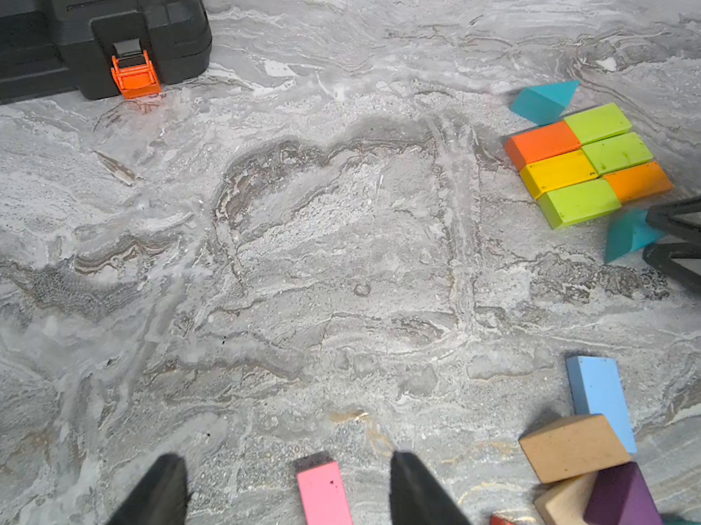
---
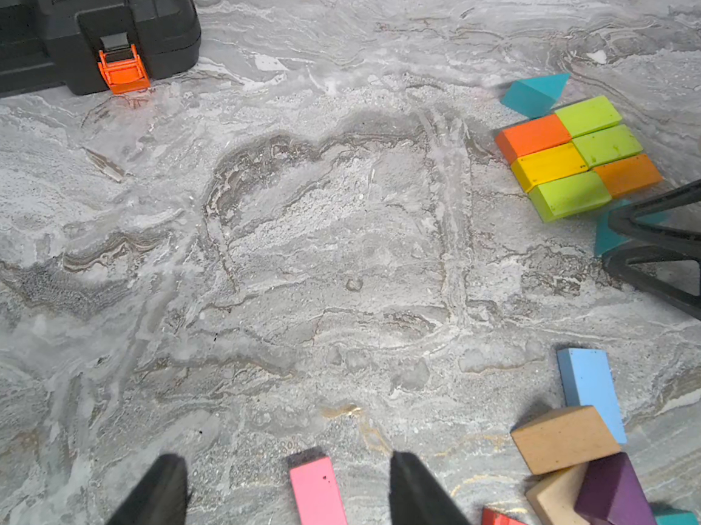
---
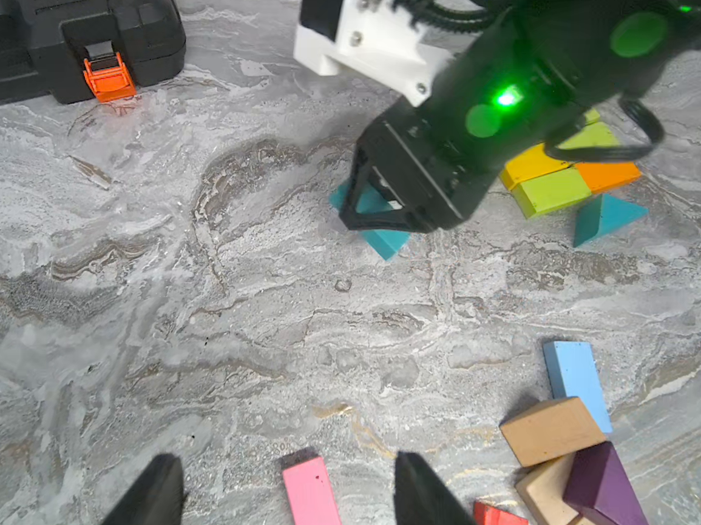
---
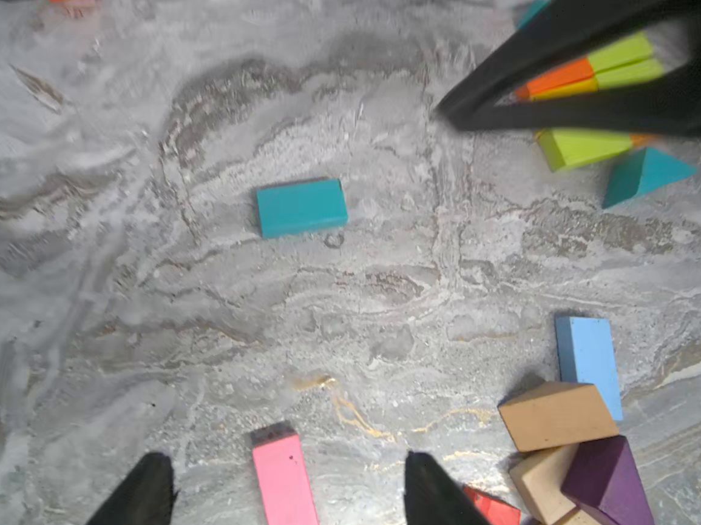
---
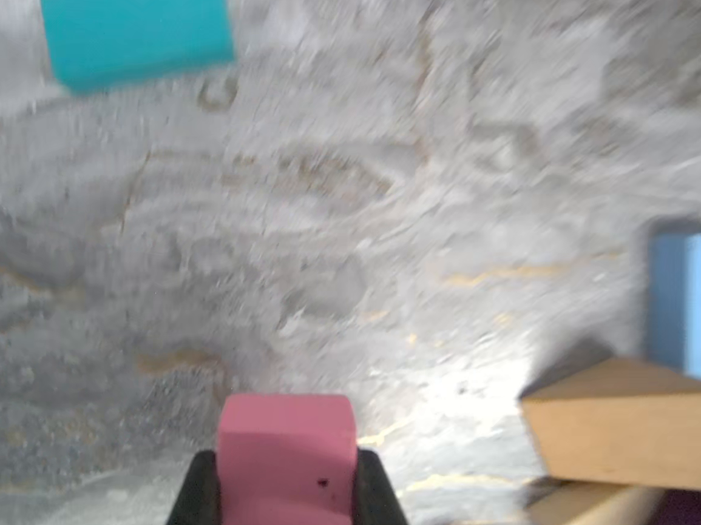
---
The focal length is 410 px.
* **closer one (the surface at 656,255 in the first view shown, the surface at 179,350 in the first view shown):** the surface at 179,350 in the first view shown
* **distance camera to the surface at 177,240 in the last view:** 13.9 centimetres
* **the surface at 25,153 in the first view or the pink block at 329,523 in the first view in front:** the pink block at 329,523 in the first view
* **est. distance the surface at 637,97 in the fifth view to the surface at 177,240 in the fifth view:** 17.2 centimetres
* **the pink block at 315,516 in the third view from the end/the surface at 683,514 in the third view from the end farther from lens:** the surface at 683,514 in the third view from the end
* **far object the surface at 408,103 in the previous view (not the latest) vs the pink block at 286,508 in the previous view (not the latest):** the surface at 408,103 in the previous view (not the latest)
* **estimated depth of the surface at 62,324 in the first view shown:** 28.8 centimetres
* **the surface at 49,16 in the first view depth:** 30.0 centimetres
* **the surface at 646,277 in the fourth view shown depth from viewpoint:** 33.6 centimetres
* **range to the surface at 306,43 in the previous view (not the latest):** 32.2 centimetres
